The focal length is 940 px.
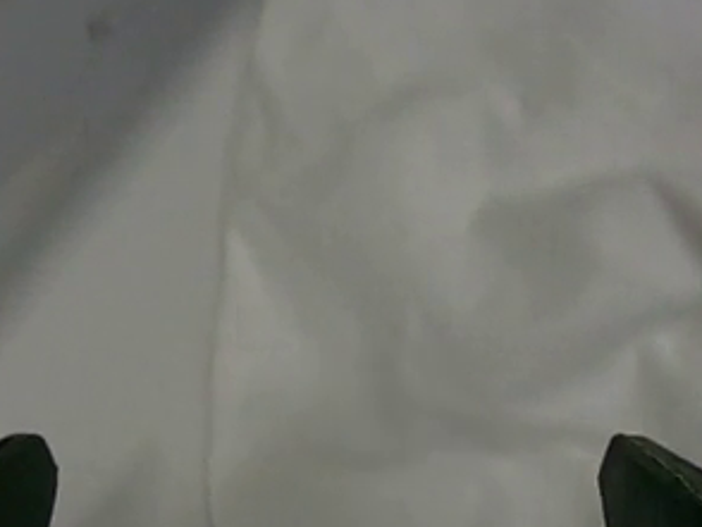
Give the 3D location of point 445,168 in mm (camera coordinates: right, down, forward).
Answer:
(24, -24, 240)

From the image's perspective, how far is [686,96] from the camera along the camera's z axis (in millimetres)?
233

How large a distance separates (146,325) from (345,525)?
0.241ft

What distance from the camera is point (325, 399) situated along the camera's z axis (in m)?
0.238

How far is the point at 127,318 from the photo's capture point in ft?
0.814

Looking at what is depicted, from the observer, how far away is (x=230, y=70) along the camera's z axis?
0.251 m

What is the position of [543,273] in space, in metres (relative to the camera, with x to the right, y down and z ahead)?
(0.048, 0.002, 0.233)

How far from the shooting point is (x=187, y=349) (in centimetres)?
24.5

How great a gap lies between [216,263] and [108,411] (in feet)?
0.159

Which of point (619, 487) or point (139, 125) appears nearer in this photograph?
point (619, 487)

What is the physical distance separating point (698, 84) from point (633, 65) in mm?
16

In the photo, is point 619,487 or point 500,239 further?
point 500,239

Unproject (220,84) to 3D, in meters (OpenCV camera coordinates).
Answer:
(-0.034, -0.047, 0.252)

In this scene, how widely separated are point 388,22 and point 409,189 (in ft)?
0.143

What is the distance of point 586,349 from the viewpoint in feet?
0.753

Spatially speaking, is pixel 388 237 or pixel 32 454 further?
pixel 388 237

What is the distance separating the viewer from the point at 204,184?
249mm

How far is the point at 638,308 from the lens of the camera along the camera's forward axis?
22.9cm

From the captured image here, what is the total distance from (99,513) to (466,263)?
0.382ft

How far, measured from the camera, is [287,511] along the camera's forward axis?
0.236 m

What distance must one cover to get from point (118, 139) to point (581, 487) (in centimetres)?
15.0
